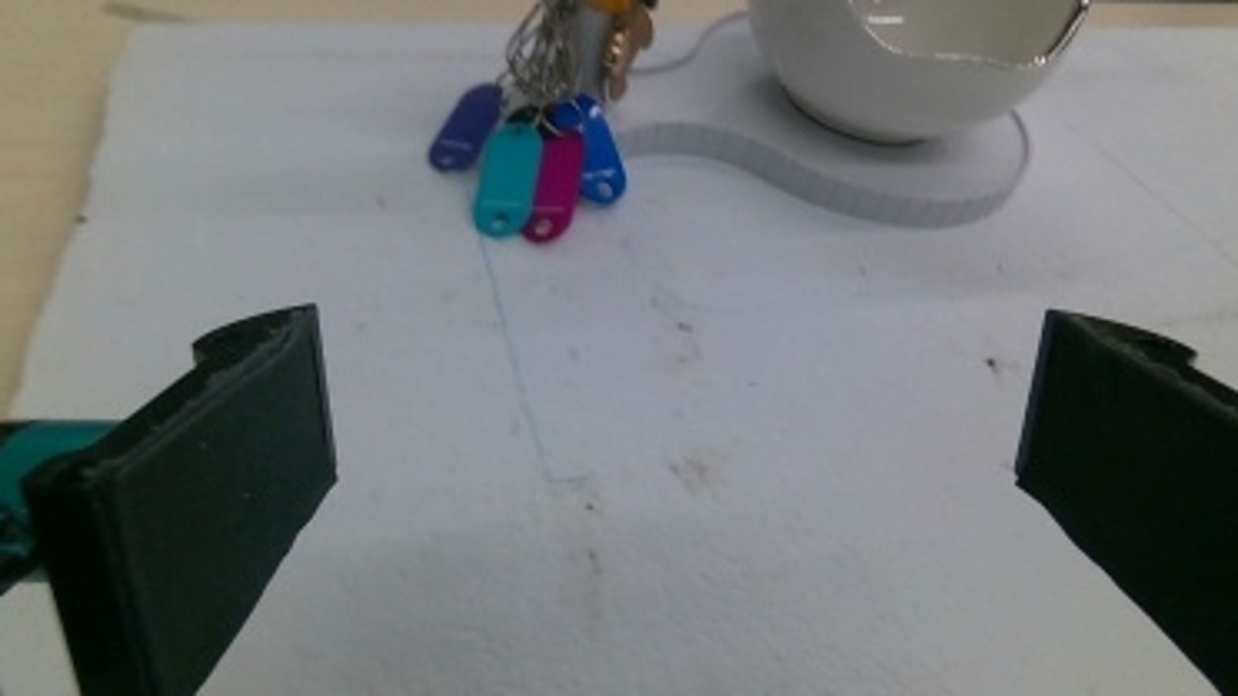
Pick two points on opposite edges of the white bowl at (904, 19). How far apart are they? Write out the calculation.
True span ≈ 12.8 cm
Endpoints: (750, 19), (1079, 19)
Apparent span = 1079 - 750 = 329 px
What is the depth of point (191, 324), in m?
0.223
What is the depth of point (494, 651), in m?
0.173
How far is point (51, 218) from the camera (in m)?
0.269
